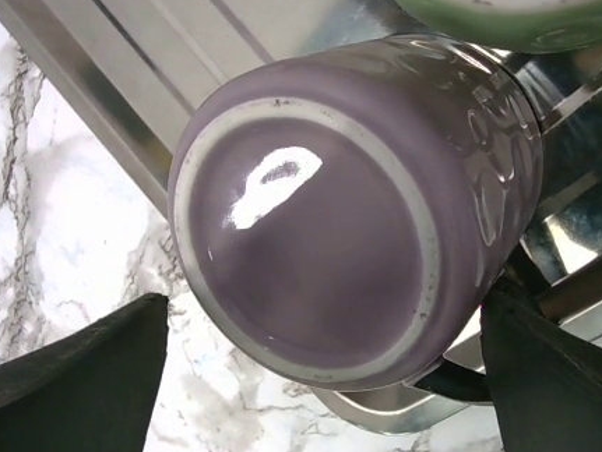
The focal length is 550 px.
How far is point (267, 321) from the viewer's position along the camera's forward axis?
0.406ft

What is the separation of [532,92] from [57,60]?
8.26 inches

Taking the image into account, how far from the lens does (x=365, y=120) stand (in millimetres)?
97

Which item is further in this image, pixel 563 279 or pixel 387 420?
pixel 387 420

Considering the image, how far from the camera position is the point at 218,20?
21.9 centimetres

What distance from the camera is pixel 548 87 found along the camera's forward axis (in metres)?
0.17

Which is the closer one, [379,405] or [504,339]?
[504,339]

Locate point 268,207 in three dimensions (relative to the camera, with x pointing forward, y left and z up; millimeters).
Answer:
(112, 6, 4)

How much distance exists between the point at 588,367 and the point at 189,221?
8.5 cm

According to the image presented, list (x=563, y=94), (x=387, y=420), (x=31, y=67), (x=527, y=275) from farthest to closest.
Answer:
(x=31, y=67) → (x=387, y=420) → (x=527, y=275) → (x=563, y=94)

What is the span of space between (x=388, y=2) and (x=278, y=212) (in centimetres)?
10.8

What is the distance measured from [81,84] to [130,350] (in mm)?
176

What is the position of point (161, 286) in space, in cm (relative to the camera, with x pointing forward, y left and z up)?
(29.0, 7.2, -3.2)

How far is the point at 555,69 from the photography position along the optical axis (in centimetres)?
16.5

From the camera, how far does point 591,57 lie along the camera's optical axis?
159 millimetres

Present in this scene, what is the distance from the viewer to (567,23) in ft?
0.28

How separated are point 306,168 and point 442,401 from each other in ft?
0.49

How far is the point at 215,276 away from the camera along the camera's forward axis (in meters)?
0.13

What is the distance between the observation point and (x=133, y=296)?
0.30m

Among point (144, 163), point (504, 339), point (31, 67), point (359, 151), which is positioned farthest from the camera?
point (31, 67)

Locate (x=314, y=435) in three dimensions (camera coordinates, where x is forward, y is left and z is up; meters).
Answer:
(0.272, -0.007, -0.105)

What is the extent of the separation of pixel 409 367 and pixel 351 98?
0.06 metres
